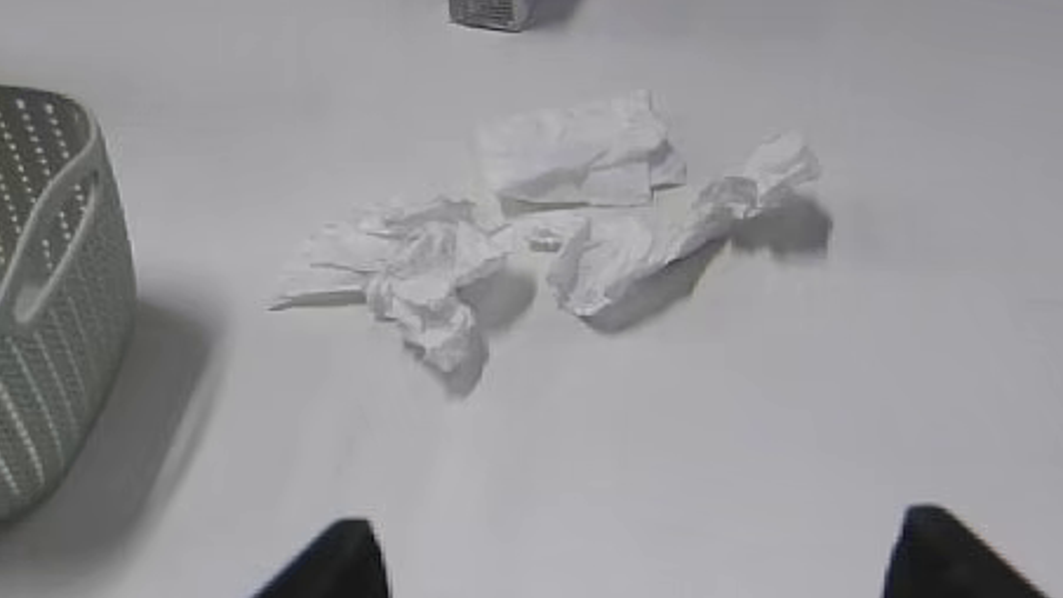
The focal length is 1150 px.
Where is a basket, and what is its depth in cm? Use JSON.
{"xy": [24, 391], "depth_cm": 37.1}
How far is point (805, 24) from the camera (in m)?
0.595
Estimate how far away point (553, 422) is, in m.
0.429
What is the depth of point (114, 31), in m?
0.612
